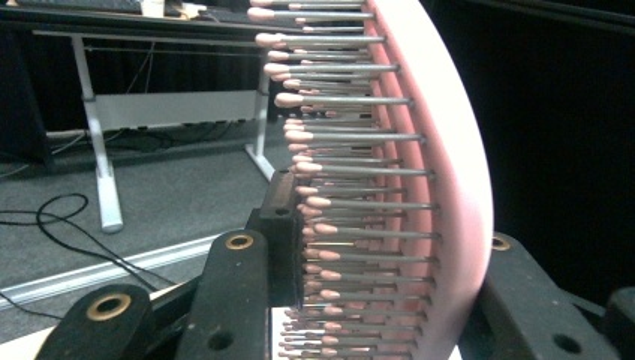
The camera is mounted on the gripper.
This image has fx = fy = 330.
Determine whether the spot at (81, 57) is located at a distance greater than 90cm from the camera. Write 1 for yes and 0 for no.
1
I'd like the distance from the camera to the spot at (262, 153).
196cm
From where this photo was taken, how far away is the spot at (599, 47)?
82cm
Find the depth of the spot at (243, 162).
183cm
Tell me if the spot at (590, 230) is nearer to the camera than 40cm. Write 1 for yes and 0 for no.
0
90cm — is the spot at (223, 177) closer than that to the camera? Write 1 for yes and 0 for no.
0
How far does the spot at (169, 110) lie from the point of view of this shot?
151cm
